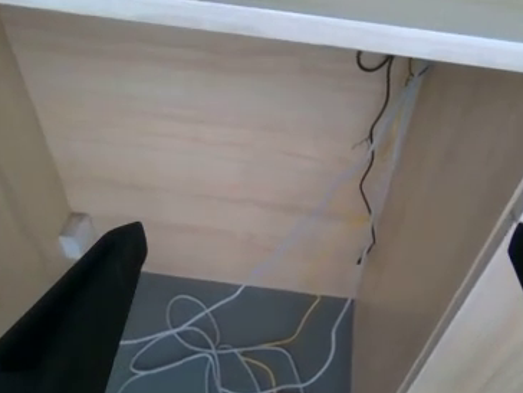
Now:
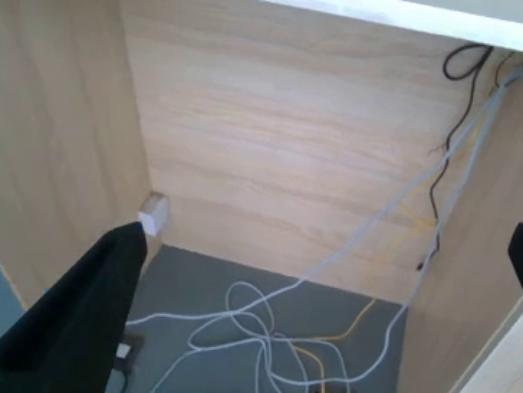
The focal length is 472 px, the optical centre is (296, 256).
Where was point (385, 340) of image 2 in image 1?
[333, 338]
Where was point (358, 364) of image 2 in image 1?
[309, 367]
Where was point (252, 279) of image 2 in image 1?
[192, 292]
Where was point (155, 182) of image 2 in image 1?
[74, 202]
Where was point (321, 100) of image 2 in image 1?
[236, 102]
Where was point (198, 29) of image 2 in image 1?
[94, 37]
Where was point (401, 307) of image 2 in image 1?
[346, 301]
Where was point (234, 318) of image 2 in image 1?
[178, 335]
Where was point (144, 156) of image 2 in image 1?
[56, 176]
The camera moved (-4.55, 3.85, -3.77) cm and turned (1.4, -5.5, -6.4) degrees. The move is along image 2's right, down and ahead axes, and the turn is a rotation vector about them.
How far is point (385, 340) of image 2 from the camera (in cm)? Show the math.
Match in image 1: (333, 338)
Lens distortion: small
Without the rotation = (333, 338) rotated by (-1.4, 5.5, 6.4) degrees = (369, 357)
Shift in y = 357 - 340 = 17 px
Pixels from centre = 357 - 256 = 101 px
Depth = (focal length * move down - pixels from centre * move ahead) / shift = (472 * 3.85 - 101 * (-3.77)) / 17 = (1817.2 - (-380.77)) / 17 = 2197.97 / 17 = 129.3 cm
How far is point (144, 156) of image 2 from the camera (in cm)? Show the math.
Match in image 1: (56, 176)
Lens distortion: small
Without the rotation = (56, 176) rotated by (-1.4, 5.5, 6.4) degrees = (120, 168)
Shift in x = 120 - 144 = -24 px
Pixels from centre = 120 - 296 = -176 px
Depth = (focal length * move right - pixels from centre * move ahead) / shift = (472 * (-4.55) - (-176) * (-3.77)) / (-24) = (-2147.6 - 663.52) / (-24) = -2811.12 / (-24) = 117.1 cm
